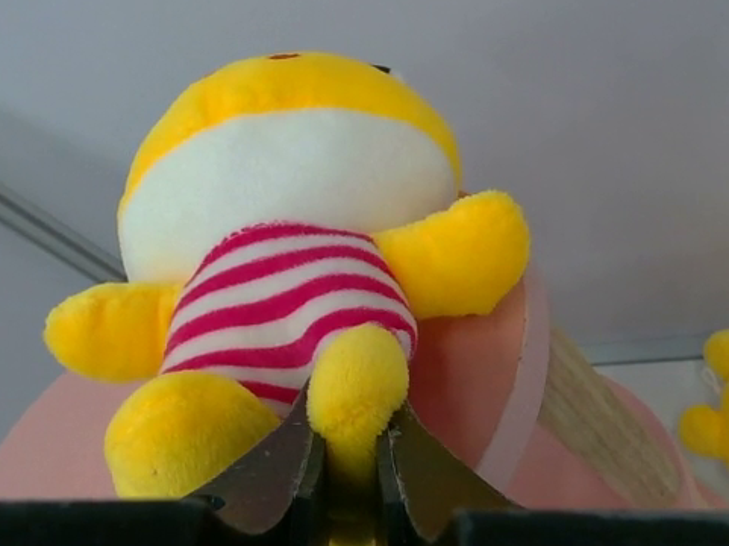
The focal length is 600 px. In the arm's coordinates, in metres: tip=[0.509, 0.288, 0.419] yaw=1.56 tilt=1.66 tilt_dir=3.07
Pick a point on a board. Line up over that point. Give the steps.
Board: at (484, 370)
Spot straight below the gripper: (356, 387)
Error right in the picture ≈ 0.020 m
Error up in the picture ≈ 0.018 m
Picture right, in the arm's axes = (cos(yaw), sin(yaw)) = (cos(1.56), sin(1.56)) = (0.011, 1.000)
Picture up, in the arm's axes = (-sin(yaw), cos(yaw)) = (-1.000, 0.011)
Move = error right × picture right + error up × picture up = 0.020 × (0.011, 1.000) + 0.018 × (-1.000, 0.011) = (-0.018, 0.020) m
New position = tip + move = (0.509, 0.288) + (-0.018, 0.020) = (0.491, 0.308) m
Length of the move = √((-0.018)² + 0.020²) = 0.027 m
Already lined up (within 0.02 m)? 0.027 ≥ 0.02, so no
